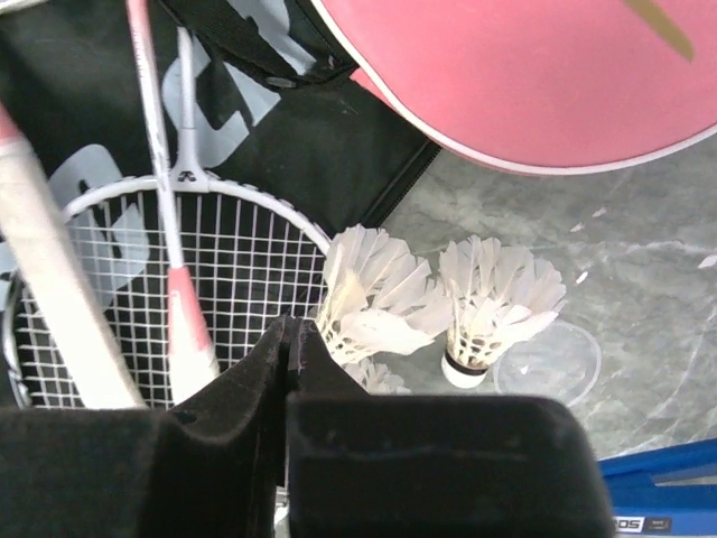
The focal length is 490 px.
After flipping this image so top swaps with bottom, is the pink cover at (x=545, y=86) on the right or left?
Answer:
Right.
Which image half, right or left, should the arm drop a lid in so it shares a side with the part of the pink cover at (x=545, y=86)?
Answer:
Right.
